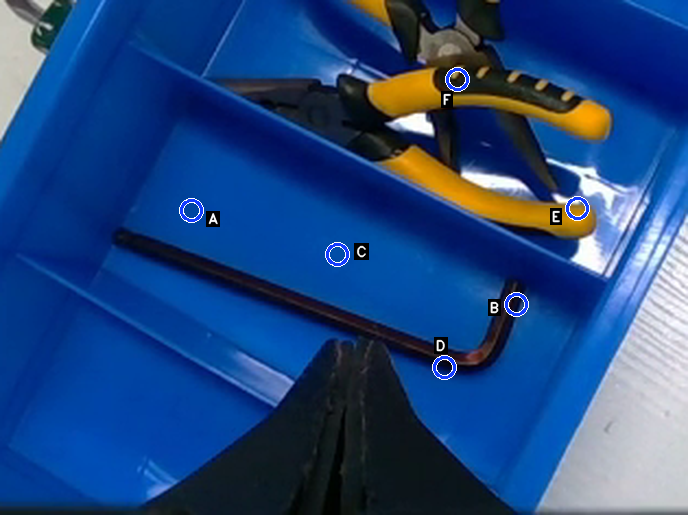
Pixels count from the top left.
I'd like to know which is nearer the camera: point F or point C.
Point F
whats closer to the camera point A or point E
Point E
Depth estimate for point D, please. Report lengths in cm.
32 centimetres
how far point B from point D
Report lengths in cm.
4 centimetres
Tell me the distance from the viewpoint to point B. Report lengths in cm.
31 centimetres
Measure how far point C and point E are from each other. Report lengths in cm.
10 centimetres
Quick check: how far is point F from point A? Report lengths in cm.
13 centimetres
